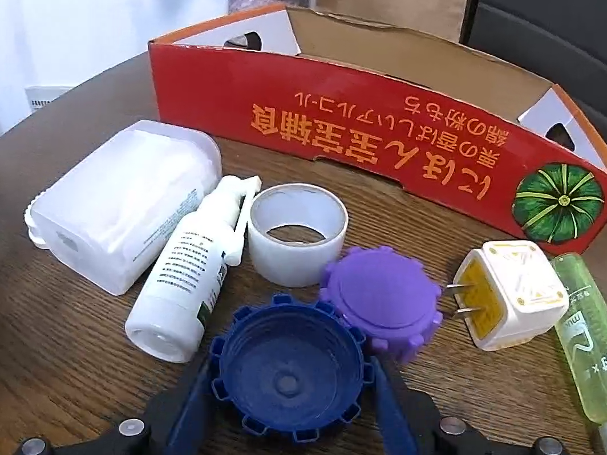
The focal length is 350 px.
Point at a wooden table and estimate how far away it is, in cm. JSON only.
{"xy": [12, 337], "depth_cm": 12.5}
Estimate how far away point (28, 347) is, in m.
0.123
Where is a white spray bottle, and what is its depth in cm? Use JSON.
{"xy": [188, 274], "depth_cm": 12.4}
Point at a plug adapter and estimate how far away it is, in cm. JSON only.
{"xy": [514, 295], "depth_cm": 11.9}
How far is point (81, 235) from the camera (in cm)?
12.4
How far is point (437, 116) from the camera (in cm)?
15.9
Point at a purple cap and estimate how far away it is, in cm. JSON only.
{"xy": [383, 296], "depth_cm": 13.3}
